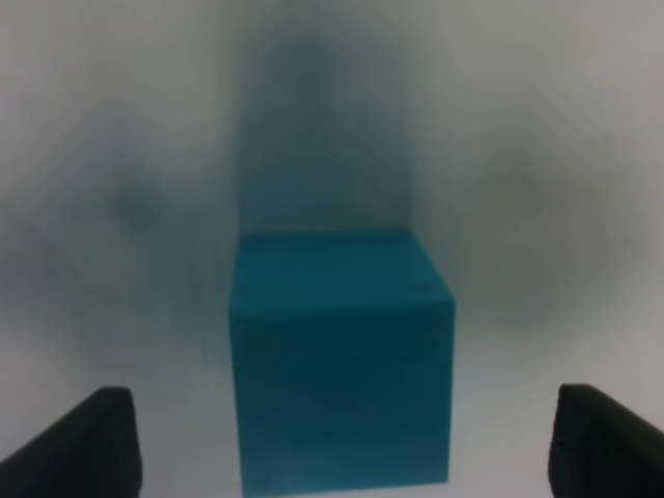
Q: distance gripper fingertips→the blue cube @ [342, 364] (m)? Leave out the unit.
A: 0.017
